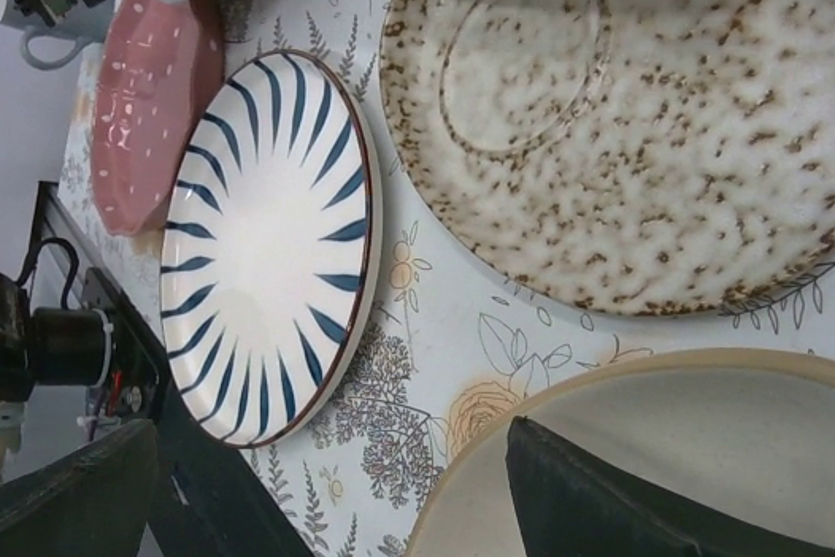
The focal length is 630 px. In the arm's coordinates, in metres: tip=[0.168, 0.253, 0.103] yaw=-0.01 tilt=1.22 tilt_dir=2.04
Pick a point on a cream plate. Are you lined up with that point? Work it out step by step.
Cream plate: pixel (734, 430)
Spot straight below the gripper: (472, 432)
Error right in the picture ≈ 0.065 m
Error up in the picture ≈ 0.001 m
Picture right, in the arm's axes = (cos(yaw), sin(yaw)) = (cos(-0.01), sin(-0.01)) = (1.000, -0.010)
Picture up, in the arm's axes = (-sin(yaw), cos(yaw)) = (0.010, 1.000)
Move = error right * picture right + error up * picture up = 0.065 * (1.000, -0.010) + 0.001 * (0.010, 1.000) = (0.065, 0.000) m
Target = tip + move = (0.168, 0.253) + (0.065, 0.000) = (0.233, 0.253) m
Distance to move = sqrt(0.065^2 + 0.000^2) = 0.065 m
Lined up (within 0.02 m)? 0.065 >= 0.02, so no
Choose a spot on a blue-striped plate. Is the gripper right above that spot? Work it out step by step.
Blue-striped plate: pixel (275, 224)
Spot straight below the gripper: (472, 432)
Error right in the picture ≈ -0.147 m
Error up in the picture ≈ 0.105 m
Picture right, in the arm's axes = (cos(yaw), sin(yaw)) = (cos(-0.01), sin(-0.01)) = (1.000, -0.010)
Picture up, in the arm's axes = (-sin(yaw), cos(yaw)) = (0.010, 1.000)
Move = error right * picture right + error up * picture up = -0.147 * (1.000, -0.010) + 0.105 * (0.010, 1.000) = (-0.146, 0.106) m
Target = tip + move = (0.168, 0.253) + (-0.146, 0.106) = (0.022, 0.359) m
Distance to move = sqrt((-0.146)^2 + 0.106^2) = 0.180 m
Lined up (within 0.02 m)? 0.180 >= 0.02, so no
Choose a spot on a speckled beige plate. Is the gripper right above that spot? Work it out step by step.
Speckled beige plate: pixel (624, 132)
Spot straight below the gripper: (472, 432)
Error right in the picture ≈ 0.035 m
Error up in the picture ≈ 0.087 m
Picture right, in the arm's axes = (cos(yaw), sin(yaw)) = (cos(-0.01), sin(-0.01)) = (1.000, -0.010)
Picture up, in the arm's axes = (-sin(yaw), cos(yaw)) = (0.010, 1.000)
Move = error right * picture right + error up * picture up = 0.035 * (1.000, -0.010) + 0.087 * (0.010, 1.000) = (0.036, 0.087) m
Target = tip + move = (0.168, 0.253) + (0.036, 0.087) = (0.204, 0.340) m
Distance to move = sqrt(0.036^2 + 0.087^2) = 0.094 m
Lined up (within 0.02 m)? 0.094 >= 0.02, so no
